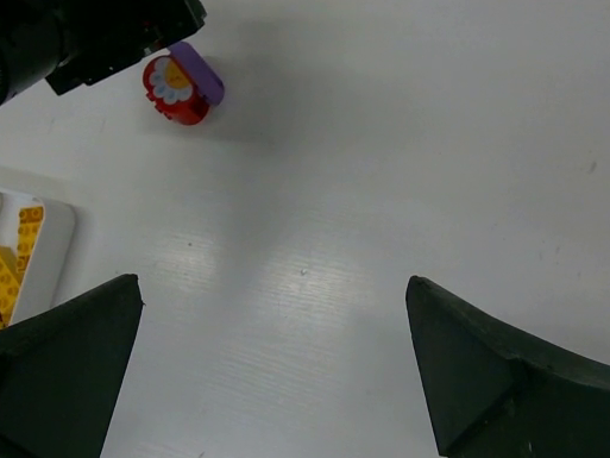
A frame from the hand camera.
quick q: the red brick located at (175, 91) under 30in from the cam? Yes.
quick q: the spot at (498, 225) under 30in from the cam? Yes.
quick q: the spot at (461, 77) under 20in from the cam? Yes.
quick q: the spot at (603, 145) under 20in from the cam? Yes.
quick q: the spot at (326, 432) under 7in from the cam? No.
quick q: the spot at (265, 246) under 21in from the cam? Yes.
